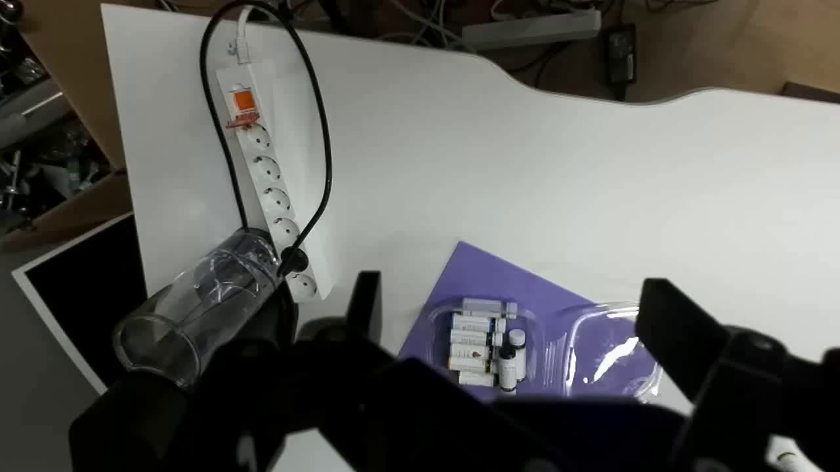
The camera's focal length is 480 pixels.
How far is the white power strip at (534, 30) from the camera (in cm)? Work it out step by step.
Real size ≈ 33.7 cm
Edges: (464, 40), (600, 22)
Apparent size = sqrt((600 - 464)^2 + (40 - 22)^2) = 137 px
Distance = focal length * real size / apparent size = 480 * 33.7 / 137 = 118.1 cm
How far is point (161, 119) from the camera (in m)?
0.645
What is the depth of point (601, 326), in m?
0.657
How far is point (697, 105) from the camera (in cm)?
52.7
